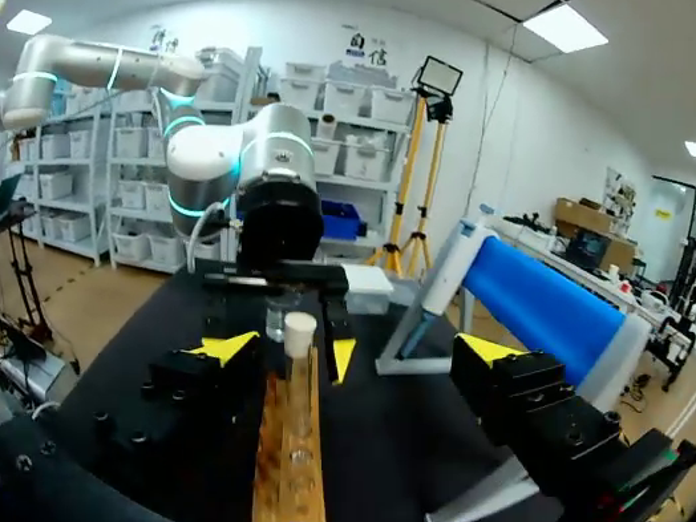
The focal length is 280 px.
What's the distance from my viewpoint to the spot at (514, 84)? (Unit: meters) Somewhere near 2.09 m.
Which of the two, the rack at (288, 461) or the spot at (274, 112), is further from the camera? The spot at (274, 112) is more distant.
How far would I have to move to get from the stoppered tube at (300, 342) to the spot at (400, 81) in a straight line? (Unit: meters) The distance is about 2.49 m.
Quick one: depth of the stoppered tube at (300, 342)? (Unit: meters) Depth: 0.18 m.
